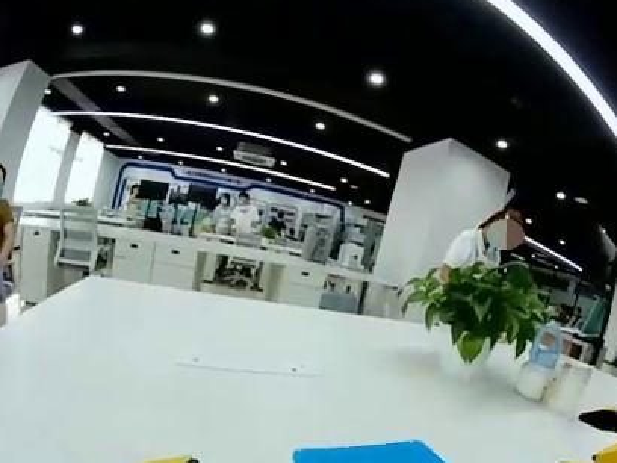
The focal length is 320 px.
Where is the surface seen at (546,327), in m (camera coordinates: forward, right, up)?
(0.612, 0.594, -0.216)

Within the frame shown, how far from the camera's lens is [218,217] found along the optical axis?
5280 mm

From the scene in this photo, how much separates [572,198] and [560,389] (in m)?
3.961

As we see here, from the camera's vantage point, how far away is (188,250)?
8.237 ft

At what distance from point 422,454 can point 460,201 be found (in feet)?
10.152

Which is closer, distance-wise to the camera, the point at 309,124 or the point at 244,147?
the point at 309,124

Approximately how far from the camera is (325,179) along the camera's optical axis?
5.933 meters

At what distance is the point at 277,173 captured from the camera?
5.847 metres

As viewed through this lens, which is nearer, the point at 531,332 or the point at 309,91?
the point at 531,332

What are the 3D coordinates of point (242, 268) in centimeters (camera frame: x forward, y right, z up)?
(483.3, -101.6, -53.1)

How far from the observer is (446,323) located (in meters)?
0.722

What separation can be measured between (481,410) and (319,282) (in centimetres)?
236.2

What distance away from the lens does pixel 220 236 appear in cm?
487.4

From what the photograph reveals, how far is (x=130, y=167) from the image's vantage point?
5.956 meters

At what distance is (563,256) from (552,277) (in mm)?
406

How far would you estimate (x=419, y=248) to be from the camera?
2955 mm

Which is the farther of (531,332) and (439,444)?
(531,332)

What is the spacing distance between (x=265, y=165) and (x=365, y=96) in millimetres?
2813

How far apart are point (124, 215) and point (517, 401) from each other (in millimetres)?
5535

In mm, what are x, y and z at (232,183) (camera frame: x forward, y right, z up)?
(5911, -1452, 936)

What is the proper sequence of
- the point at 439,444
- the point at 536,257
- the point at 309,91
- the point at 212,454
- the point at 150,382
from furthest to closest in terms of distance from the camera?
the point at 536,257 → the point at 309,91 → the point at 150,382 → the point at 439,444 → the point at 212,454

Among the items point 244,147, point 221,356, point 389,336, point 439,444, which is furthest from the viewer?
point 244,147

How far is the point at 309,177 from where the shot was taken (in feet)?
19.514
